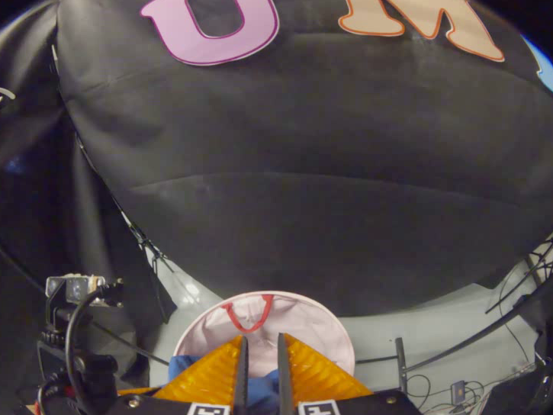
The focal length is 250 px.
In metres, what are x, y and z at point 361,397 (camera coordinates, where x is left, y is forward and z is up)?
(-0.032, 0.056, -0.072)

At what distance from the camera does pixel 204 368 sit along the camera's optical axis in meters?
0.086

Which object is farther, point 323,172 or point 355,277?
point 355,277

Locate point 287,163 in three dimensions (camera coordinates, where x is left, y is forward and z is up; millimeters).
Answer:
(-22, 482, 100)

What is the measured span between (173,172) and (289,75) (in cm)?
34.9

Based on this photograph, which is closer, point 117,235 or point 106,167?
point 106,167

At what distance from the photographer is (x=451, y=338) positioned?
0.738 meters

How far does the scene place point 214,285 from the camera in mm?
828

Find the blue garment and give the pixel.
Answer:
(180, 367)

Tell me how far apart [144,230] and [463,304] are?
143.1cm

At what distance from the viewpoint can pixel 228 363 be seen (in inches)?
3.65

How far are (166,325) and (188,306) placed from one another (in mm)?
154

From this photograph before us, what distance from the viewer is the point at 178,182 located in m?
0.543

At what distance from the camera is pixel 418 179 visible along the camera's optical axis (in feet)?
1.435

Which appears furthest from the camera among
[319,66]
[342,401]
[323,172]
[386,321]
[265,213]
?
[386,321]

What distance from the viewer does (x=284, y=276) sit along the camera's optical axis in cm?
72.1

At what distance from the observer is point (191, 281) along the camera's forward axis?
3.383 feet

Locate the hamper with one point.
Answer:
(307, 326)

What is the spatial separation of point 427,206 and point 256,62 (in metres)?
0.474
